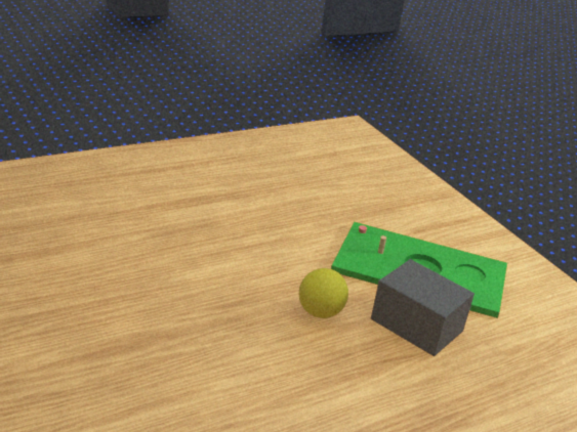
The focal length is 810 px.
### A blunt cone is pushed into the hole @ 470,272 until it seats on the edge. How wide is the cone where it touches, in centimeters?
Approx. 4.0 cm

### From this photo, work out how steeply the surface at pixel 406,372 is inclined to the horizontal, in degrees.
Approx. 0 degrees

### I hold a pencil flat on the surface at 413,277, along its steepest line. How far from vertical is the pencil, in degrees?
Approx. 90 degrees

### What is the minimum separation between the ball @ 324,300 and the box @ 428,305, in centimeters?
Approx. 3.0 cm

